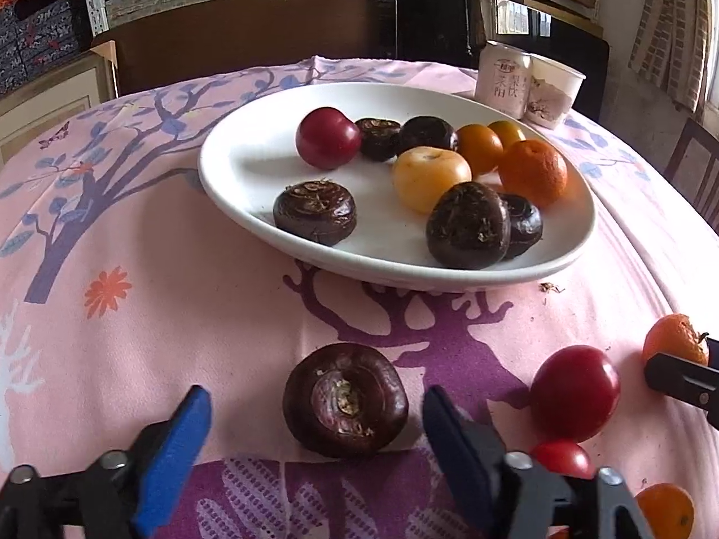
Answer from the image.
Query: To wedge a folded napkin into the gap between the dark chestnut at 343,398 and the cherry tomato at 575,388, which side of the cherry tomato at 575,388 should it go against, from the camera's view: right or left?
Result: left
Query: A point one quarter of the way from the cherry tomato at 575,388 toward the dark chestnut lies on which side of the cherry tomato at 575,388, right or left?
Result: left
